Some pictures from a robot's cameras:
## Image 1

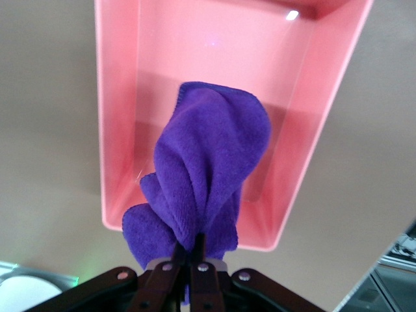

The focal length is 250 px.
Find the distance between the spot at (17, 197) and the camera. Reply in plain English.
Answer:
The spot at (17, 197) is at a depth of 44.7 centimeters.
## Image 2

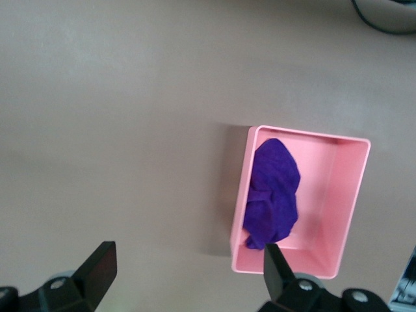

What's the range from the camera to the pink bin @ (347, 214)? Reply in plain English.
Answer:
Looking through the camera, the pink bin @ (347, 214) is about 54.7 centimeters away.
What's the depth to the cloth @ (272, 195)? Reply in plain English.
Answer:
From the lens, the cloth @ (272, 195) is about 59.8 centimeters away.
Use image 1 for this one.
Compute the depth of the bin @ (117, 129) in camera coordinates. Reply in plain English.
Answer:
The scene depth at the bin @ (117, 129) is 31.2 centimeters.
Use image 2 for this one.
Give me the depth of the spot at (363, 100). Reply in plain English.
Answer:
The z-distance from the camera to the spot at (363, 100) is 58.7 centimeters.
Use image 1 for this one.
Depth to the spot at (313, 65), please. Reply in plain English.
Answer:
The camera's distance to the spot at (313, 65) comes out to 30.3 centimeters.
